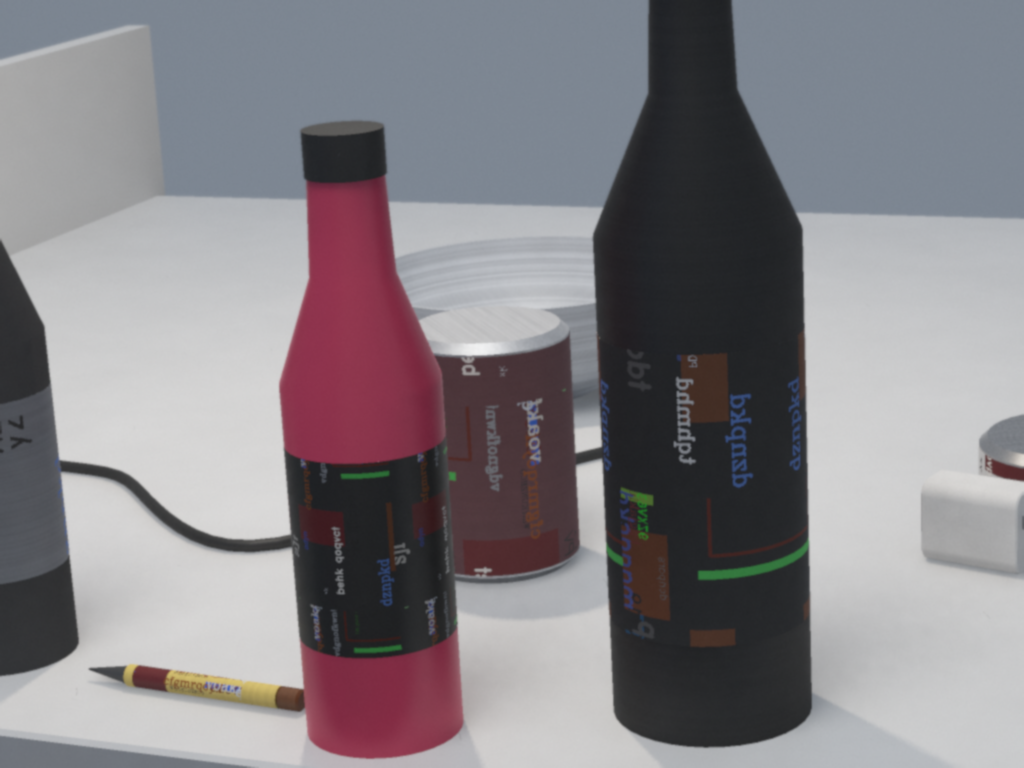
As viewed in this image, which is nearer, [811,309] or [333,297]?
[333,297]

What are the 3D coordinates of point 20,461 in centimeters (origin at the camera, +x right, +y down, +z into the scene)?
(-19.9, 3.1, 95.9)

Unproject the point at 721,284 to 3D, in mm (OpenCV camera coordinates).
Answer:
(73, -35, 826)

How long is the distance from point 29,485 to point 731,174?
325 millimetres

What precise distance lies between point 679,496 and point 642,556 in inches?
1.17

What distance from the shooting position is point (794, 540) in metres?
0.868

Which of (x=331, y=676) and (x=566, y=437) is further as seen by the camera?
(x=566, y=437)

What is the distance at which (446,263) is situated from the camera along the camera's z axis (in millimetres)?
1411

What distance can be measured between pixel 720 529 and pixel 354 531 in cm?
13.2

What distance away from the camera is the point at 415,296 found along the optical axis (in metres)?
1.393

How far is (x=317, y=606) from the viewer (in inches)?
34.31

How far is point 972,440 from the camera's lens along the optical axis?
1214 millimetres

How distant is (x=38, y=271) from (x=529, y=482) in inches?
30.39

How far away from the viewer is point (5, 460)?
3.134ft

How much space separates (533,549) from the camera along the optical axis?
1046 millimetres

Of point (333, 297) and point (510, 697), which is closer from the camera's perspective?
point (333, 297)

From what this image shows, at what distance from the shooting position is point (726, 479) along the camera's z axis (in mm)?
846
